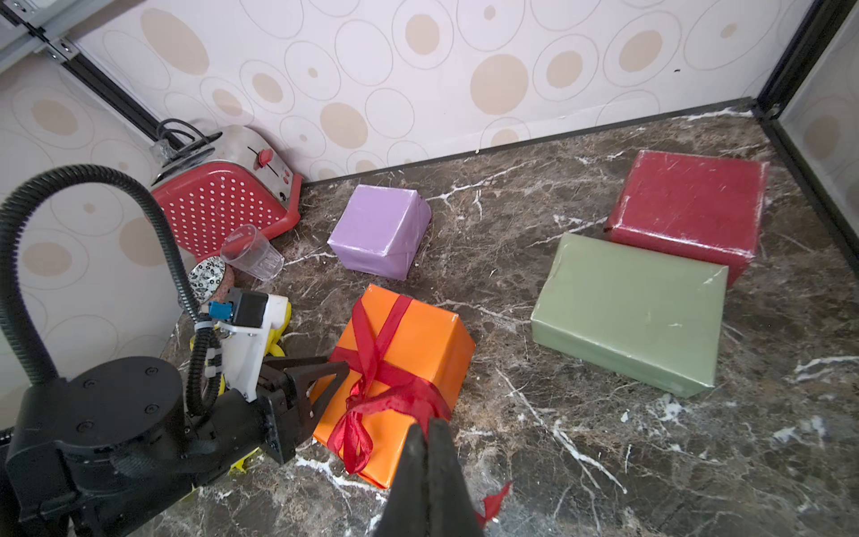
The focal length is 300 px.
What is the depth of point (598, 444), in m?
0.34
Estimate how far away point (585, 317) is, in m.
0.34
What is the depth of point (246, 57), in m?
0.56
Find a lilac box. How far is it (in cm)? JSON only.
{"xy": [377, 233], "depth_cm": 49.5}
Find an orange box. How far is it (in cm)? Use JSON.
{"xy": [431, 349], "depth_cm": 33.5}
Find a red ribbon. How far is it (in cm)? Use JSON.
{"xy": [413, 396], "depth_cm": 31.4}
